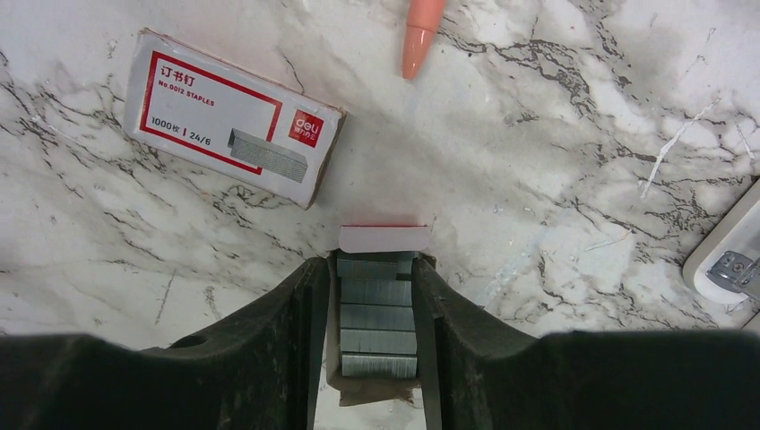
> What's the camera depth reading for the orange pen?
12 cm.
